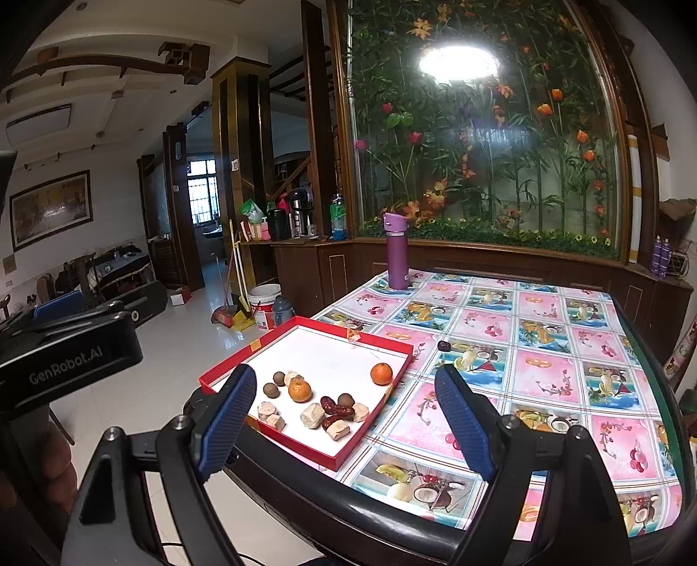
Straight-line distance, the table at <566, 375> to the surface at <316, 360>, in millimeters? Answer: Roughly 456 mm.
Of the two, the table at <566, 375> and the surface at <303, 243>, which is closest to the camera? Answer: The table at <566, 375>, I think.
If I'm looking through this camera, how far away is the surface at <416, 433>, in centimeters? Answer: I'd say 29.9 cm.
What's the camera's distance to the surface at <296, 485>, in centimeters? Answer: 23.7 cm or so.
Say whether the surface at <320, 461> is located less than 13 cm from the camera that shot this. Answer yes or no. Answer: no
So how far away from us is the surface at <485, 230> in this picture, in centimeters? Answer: Its depth is about 138.2 cm.
